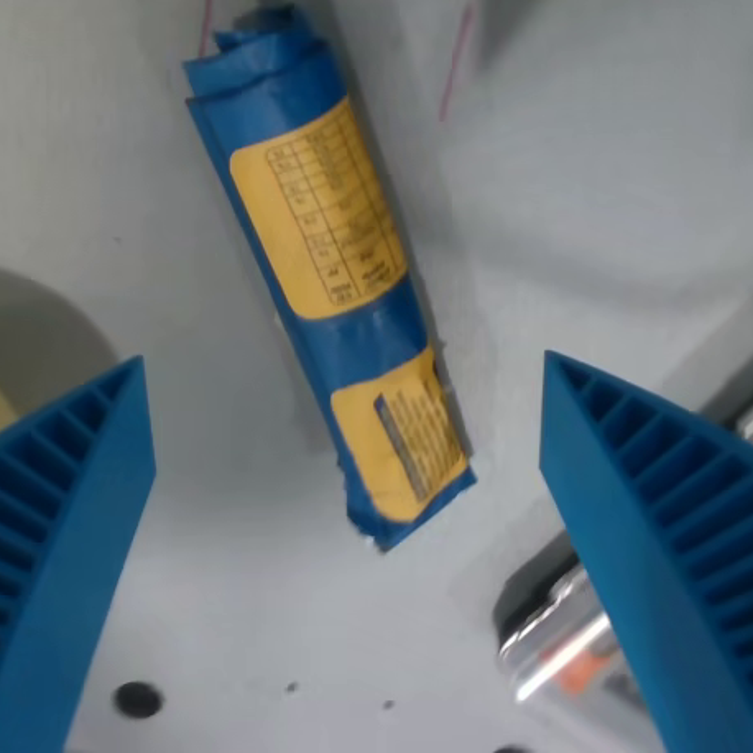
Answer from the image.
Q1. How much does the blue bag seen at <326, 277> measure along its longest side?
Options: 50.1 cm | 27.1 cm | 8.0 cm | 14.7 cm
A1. 14.7 cm

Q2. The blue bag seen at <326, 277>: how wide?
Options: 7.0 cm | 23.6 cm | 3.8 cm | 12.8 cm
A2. 3.8 cm

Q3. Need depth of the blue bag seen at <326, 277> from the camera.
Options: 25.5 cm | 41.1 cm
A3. 25.5 cm

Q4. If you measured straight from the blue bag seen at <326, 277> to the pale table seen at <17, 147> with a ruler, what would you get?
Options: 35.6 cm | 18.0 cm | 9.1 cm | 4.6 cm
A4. 9.1 cm

